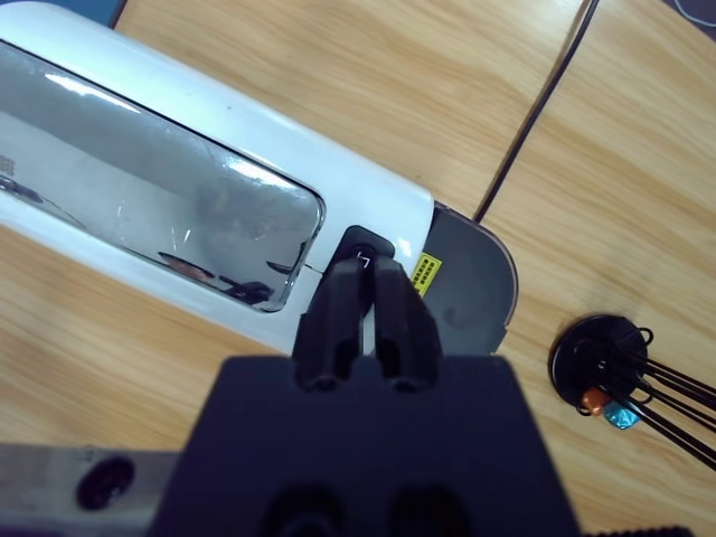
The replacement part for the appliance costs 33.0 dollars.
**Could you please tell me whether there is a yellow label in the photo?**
Yes, there is a yellow label on the appliance.

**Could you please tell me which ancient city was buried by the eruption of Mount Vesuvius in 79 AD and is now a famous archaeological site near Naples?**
The city was Pompeii.

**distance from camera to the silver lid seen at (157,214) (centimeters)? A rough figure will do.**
That's 12 cm.

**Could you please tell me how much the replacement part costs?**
The replacement part costs 33.0 dollars.

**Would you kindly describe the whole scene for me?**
A white appliance with a shiny, reflective panel and a grey end lies on a light wood-grain surface, with a dark gripper reaching over it. A dark cable runs away from the appliance towards the top of the photo. To the right is a round black object with thin black rods, next to small orange and blue items.

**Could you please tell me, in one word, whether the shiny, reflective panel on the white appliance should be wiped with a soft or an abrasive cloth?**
Soft

